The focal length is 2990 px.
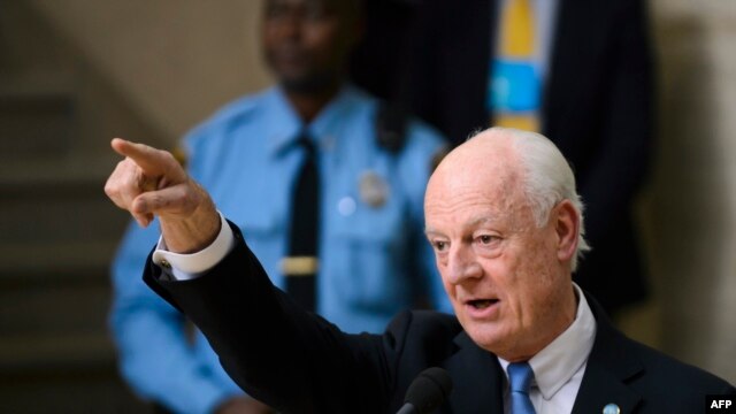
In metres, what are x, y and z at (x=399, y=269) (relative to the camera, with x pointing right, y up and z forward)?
(0.08, -0.15, 7.30)

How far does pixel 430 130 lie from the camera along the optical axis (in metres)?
7.81

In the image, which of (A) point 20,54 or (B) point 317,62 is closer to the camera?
(B) point 317,62

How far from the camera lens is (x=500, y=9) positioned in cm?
820

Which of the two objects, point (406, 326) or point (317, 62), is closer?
point (406, 326)

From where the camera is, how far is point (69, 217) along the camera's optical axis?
1018 centimetres

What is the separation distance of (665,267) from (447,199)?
4.96 meters

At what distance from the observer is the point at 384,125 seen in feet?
24.7

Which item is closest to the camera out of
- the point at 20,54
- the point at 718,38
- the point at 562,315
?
the point at 562,315

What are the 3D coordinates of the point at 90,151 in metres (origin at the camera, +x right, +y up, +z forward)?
(-0.98, 0.20, 10.51)

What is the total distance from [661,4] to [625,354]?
461cm

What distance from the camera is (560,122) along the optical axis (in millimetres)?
7984

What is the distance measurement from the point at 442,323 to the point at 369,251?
231 centimetres

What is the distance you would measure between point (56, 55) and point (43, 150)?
0.44m

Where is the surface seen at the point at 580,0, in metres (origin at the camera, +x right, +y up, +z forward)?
(0.58, 0.56, 8.14)

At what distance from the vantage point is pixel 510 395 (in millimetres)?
4699

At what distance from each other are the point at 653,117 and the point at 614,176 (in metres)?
0.43

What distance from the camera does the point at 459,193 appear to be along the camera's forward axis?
4547 millimetres

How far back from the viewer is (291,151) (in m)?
7.54

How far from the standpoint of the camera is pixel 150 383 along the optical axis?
285 inches

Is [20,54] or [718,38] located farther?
[20,54]

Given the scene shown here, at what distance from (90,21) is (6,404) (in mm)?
1660

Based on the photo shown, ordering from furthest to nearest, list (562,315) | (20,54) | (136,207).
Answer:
(20,54) > (562,315) > (136,207)
